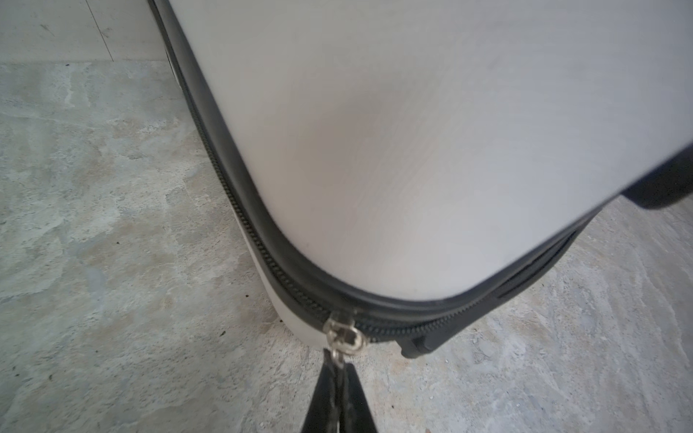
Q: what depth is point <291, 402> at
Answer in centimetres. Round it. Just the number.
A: 14
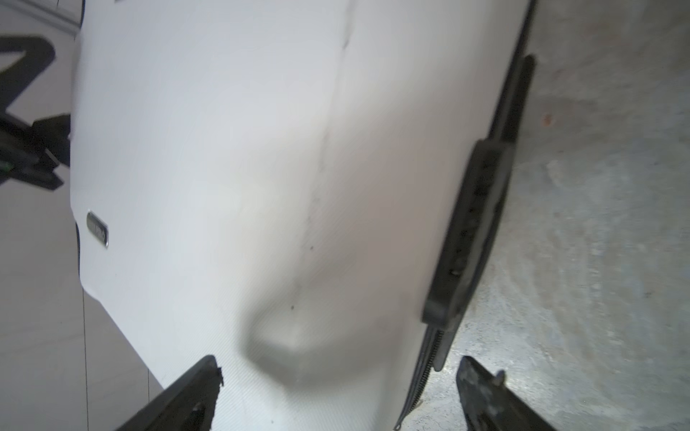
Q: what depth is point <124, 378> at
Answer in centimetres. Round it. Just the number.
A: 68
